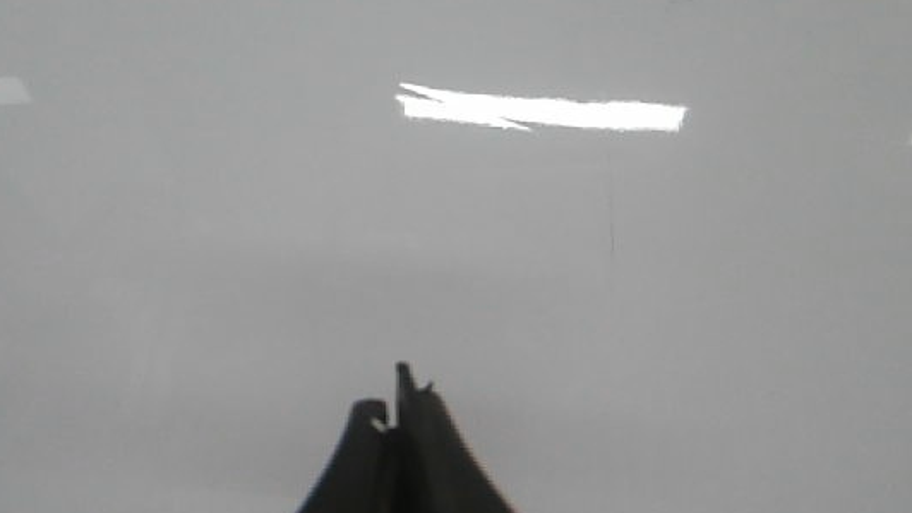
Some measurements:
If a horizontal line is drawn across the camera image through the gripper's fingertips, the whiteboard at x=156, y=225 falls above it.
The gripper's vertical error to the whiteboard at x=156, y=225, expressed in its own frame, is 5 cm down.
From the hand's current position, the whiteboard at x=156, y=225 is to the left.
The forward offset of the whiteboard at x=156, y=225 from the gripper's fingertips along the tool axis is 24 cm.
